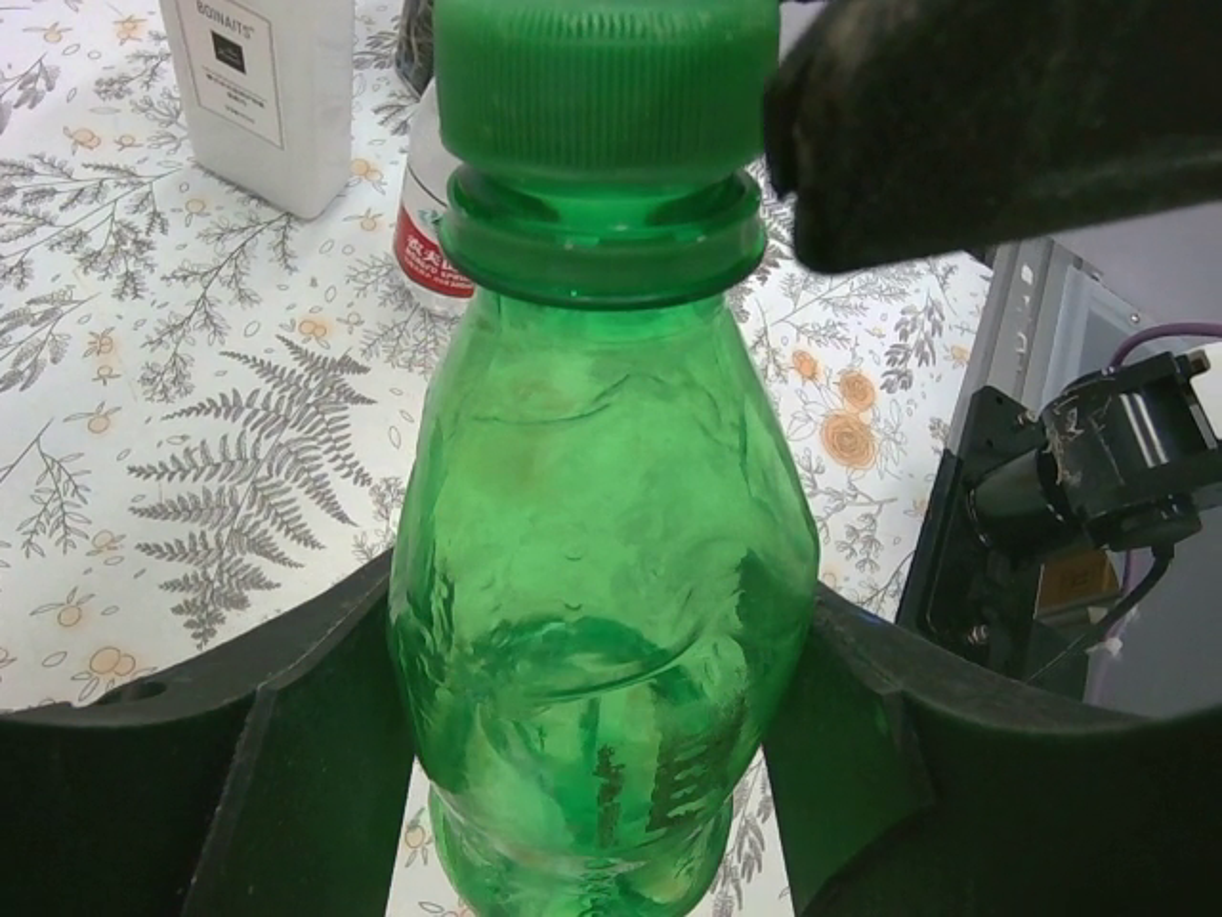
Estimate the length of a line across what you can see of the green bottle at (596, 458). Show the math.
Physical size: about 4.6 cm
Edges: (415, 458), (791, 458)
Apparent size = 791 - 415 = 376 px
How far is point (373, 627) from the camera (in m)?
0.105
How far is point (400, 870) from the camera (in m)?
0.304
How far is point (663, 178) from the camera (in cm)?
6.6
